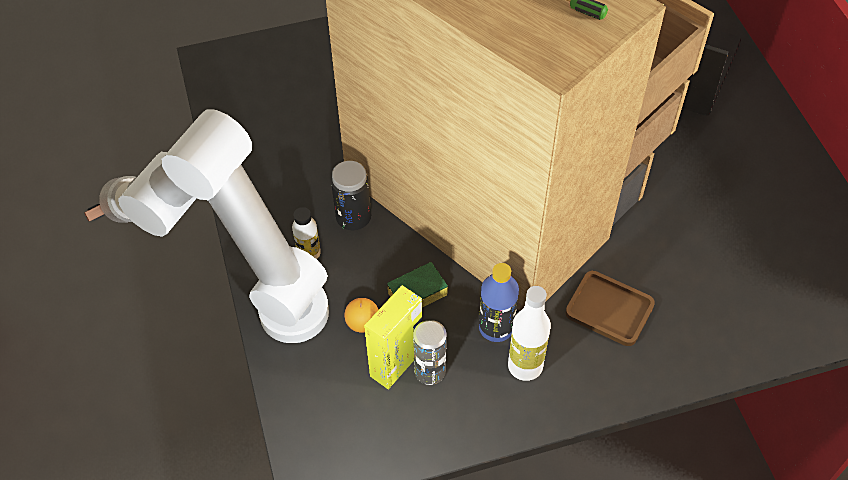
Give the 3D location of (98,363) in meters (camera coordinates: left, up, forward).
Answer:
(0.885, -0.336, 2.833)

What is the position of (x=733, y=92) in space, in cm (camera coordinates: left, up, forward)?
(-63.3, 30.2, 213.1)

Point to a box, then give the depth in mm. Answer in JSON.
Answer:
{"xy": [393, 336], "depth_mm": 1640}

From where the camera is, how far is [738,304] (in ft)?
6.056

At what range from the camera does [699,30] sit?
5.496 ft

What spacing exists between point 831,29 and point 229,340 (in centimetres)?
173.1

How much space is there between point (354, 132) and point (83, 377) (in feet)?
4.453

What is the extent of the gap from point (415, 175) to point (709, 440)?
4.354 ft

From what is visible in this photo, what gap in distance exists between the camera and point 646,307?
1.840 metres

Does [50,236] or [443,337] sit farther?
[50,236]

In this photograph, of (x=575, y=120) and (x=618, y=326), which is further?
(x=618, y=326)

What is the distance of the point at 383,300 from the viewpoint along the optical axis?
73.07 inches

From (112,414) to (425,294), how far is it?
50.82 inches

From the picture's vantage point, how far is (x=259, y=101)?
2.127 meters

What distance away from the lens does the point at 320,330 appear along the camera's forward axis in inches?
71.48

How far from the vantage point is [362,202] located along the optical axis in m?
1.878

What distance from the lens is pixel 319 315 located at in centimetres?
179.9

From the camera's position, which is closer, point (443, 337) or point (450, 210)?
point (443, 337)

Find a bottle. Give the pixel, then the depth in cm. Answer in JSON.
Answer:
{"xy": [529, 337], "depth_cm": 164.7}
